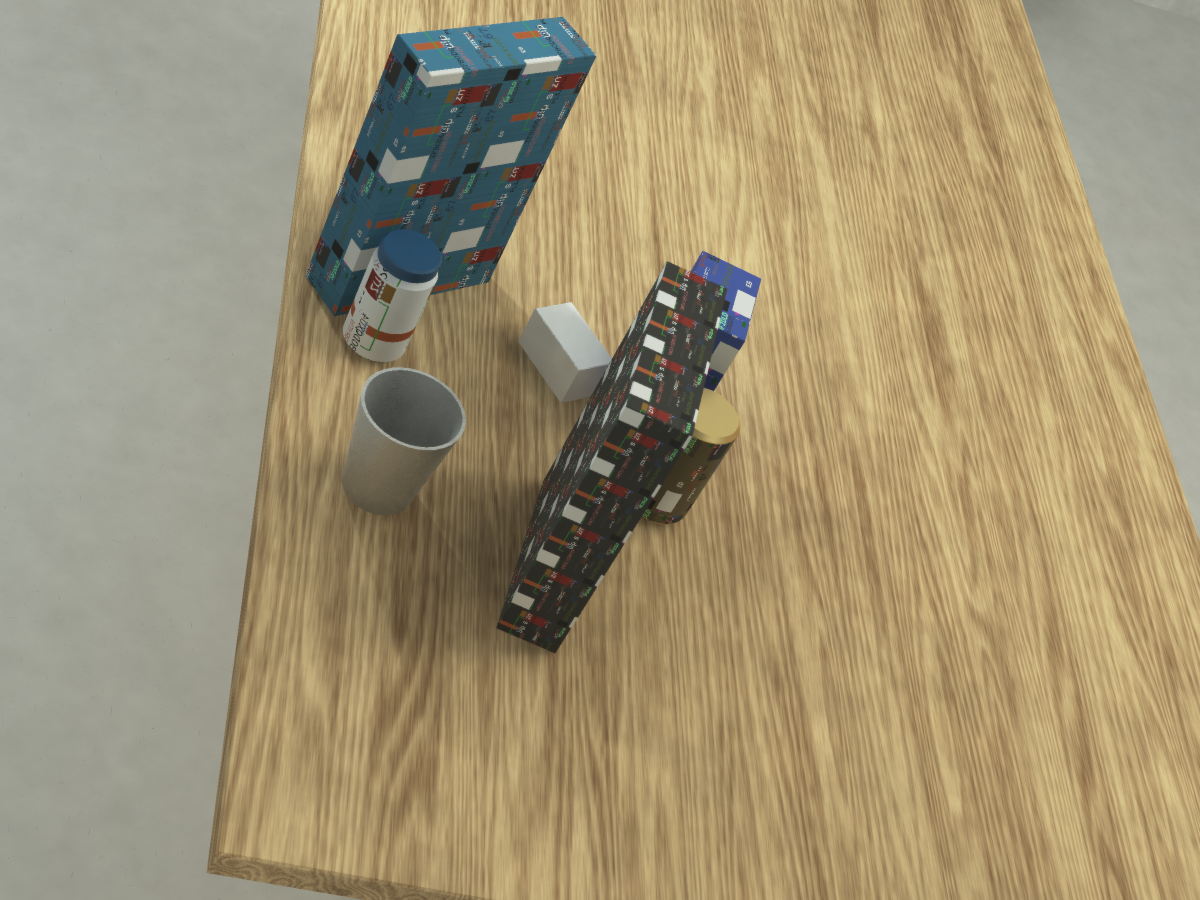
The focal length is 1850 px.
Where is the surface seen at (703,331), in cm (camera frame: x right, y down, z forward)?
(8.0, -9.2, 143.0)

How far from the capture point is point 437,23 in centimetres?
207.1

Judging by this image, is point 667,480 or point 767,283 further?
point 767,283

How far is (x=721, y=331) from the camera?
5.384ft

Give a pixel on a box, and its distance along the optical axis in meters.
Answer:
(615, 457), 1.373 meters

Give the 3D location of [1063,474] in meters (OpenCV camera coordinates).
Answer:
(0.493, 0.026, 1.966)

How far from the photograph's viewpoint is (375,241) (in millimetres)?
1640

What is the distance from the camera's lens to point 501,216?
173.1 centimetres

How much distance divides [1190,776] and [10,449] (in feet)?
4.800

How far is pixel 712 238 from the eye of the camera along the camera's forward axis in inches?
78.85

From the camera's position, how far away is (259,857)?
51.35 inches

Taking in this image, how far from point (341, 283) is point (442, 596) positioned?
0.326m

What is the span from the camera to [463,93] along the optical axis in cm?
154.8

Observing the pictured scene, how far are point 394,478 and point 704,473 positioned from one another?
0.286m

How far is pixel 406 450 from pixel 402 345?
210mm

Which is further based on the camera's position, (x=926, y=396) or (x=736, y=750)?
(x=926, y=396)

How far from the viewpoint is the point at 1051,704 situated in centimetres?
172.3
